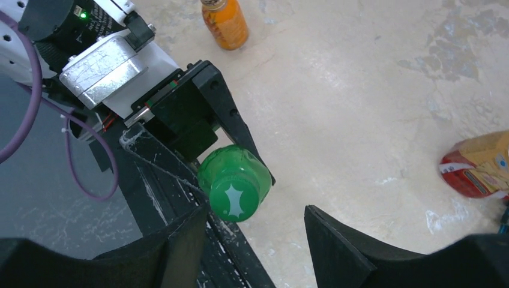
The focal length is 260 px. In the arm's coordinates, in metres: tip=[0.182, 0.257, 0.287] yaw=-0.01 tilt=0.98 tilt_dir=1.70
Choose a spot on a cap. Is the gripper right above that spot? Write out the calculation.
Cap: at (234, 195)
Where the gripper would land: (256, 211)
Gap right in the picture ~ -0.011 m
Gap up in the picture ~ 0.009 m
Picture right, in the arm's axes = (cos(yaw), sin(yaw)) = (cos(-0.01), sin(-0.01)) = (1.000, -0.010)
Picture up, in the arm's axes = (-sin(yaw), cos(yaw)) = (0.010, 1.000)
Move = gap right * picture right + gap up * picture up = -0.011 * (1.000, -0.010) + 0.009 * (0.010, 1.000) = (-0.011, 0.009) m
Target = tip + move = (0.182, 0.257) + (-0.011, 0.009) = (0.171, 0.266) m
Length of the move = sqrt((-0.011)**2 + 0.009**2) = 0.014 m
Lined up (within 0.02 m)? 0.014 < 0.02, so yes
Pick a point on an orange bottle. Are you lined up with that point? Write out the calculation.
Orange bottle: at (223, 17)
Where the gripper would land: (256, 211)
Gap right in the picture ~ -0.086 m
Gap up in the picture ~ 0.289 m
Picture right, in the arm's axes = (cos(yaw), sin(yaw)) = (cos(-0.01), sin(-0.01)) = (1.000, -0.010)
Picture up, in the arm's axes = (-sin(yaw), cos(yaw)) = (0.010, 1.000)
Move = gap right * picture right + gap up * picture up = -0.086 * (1.000, -0.010) + 0.289 * (0.010, 1.000) = (-0.083, 0.290) m
Target = tip + move = (0.182, 0.257) + (-0.083, 0.290) = (0.099, 0.547) m
Length of the move = sqrt((-0.083)**2 + 0.290**2) = 0.302 m
Lined up (within 0.02 m)? 0.302 >= 0.02, so no
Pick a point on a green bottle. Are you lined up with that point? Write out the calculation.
Green bottle: at (234, 175)
Where the gripper would land: (256, 211)
Gap right in the picture ~ -0.012 m
Gap up in the picture ~ 0.021 m
Picture right, in the arm's axes = (cos(yaw), sin(yaw)) = (cos(-0.01), sin(-0.01)) = (1.000, -0.010)
Picture up, in the arm's axes = (-sin(yaw), cos(yaw)) = (0.010, 1.000)
Move = gap right * picture right + gap up * picture up = -0.012 * (1.000, -0.010) + 0.021 * (0.010, 1.000) = (-0.012, 0.021) m
Target = tip + move = (0.182, 0.257) + (-0.012, 0.021) = (0.170, 0.278) m
Length of the move = sqrt((-0.012)**2 + 0.021**2) = 0.024 m
Lined up (within 0.02 m)? 0.024 >= 0.02, so no
